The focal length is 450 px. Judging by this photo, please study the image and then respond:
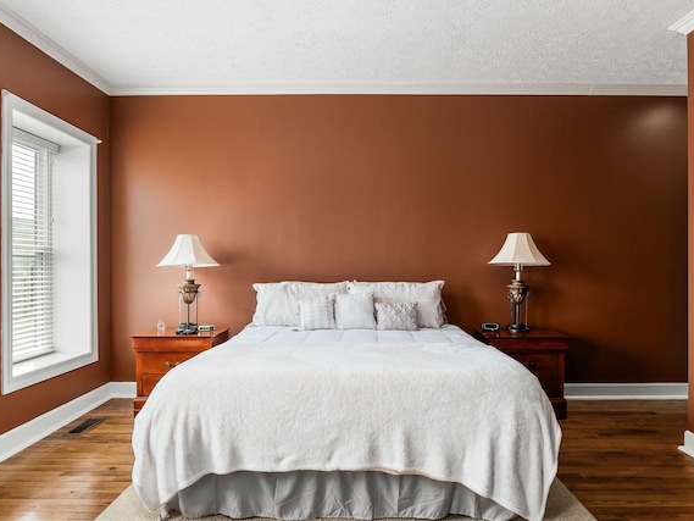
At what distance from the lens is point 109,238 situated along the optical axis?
4.32 m

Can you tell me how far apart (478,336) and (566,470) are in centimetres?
140

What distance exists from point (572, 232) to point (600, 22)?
1803mm

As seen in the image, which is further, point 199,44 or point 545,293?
point 545,293

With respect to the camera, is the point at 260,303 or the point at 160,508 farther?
the point at 260,303

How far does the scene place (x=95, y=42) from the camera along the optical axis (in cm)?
346

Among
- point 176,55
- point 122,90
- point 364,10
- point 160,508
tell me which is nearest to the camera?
point 160,508

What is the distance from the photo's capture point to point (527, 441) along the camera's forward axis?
2.05 meters

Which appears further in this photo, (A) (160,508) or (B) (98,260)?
(B) (98,260)

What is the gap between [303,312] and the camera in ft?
12.0

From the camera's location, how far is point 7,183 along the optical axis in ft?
9.98

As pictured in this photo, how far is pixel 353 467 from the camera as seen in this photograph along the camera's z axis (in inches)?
81.3

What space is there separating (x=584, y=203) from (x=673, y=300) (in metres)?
1.24

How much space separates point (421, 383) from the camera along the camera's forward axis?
85.1 inches

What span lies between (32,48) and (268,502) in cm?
352

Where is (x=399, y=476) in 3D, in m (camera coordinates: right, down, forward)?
(0.25, 1.03, 2.15)

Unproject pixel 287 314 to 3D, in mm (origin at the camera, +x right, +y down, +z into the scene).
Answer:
(-502, 452, 3799)

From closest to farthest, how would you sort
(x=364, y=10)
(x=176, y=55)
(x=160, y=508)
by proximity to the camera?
1. (x=160, y=508)
2. (x=364, y=10)
3. (x=176, y=55)

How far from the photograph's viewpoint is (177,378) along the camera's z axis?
2.23 metres

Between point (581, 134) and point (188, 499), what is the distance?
14.1 feet

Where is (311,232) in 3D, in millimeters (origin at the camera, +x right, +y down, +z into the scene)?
(-334, -265, 4275)

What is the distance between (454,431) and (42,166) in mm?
3914

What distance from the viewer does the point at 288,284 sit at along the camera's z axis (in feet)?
13.1
